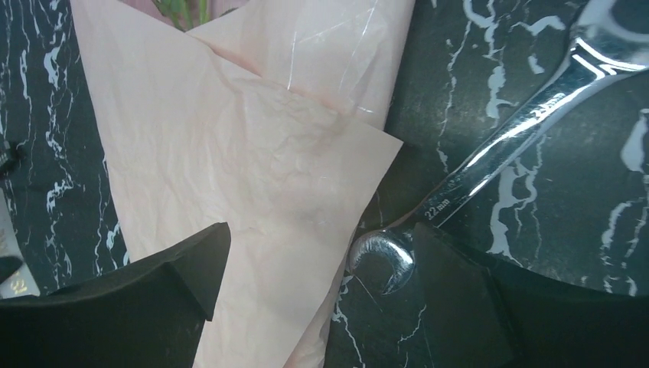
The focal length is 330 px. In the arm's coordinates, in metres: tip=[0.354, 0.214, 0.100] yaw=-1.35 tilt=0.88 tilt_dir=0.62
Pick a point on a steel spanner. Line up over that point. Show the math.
Steel spanner: at (497, 146)
Where the gripper would land: (350, 216)
Gap right in the picture ≈ 0.073 m
Gap up in the picture ≈ 0.039 m
Picture right, in the arm's axes = (cos(yaw), sin(yaw)) = (cos(-1.35), sin(-1.35)) = (0.219, -0.976)
Picture up, in the arm's axes = (-sin(yaw), cos(yaw)) = (0.976, 0.219)
Move = gap right · picture right + gap up · picture up = 0.073 · (0.219, -0.976) + 0.039 · (0.976, 0.219) = (0.054, -0.063) m
Target = tip + move = (0.354, 0.214) + (0.054, -0.063) = (0.408, 0.151) m
Distance to move = √(0.054² + (-0.063)²) = 0.083 m
Lined up to begin with (within 0.02 m)? 0.083 ≥ 0.02, so no
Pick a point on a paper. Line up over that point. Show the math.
Paper: at (229, 139)
Where the gripper would land: (350, 216)
Gap right in the picture ≈ -0.090 m
Gap up in the picture ≈ 0.046 m
Picture right, in the arm's axes = (cos(yaw), sin(yaw)) = (cos(-1.35), sin(-1.35)) = (0.219, -0.976)
Picture up, in the arm's axes = (-sin(yaw), cos(yaw)) = (0.976, 0.219)
Move = gap right · picture right + gap up · picture up = -0.090 · (0.219, -0.976) + 0.046 · (0.976, 0.219) = (0.025, 0.098) m
Target = tip + move = (0.354, 0.214) + (0.025, 0.098) = (0.379, 0.312) m
Distance to move = √(0.025² + 0.098²) = 0.101 m
Lined up to begin with (within 0.02 m)? 0.101 ≥ 0.02, so no
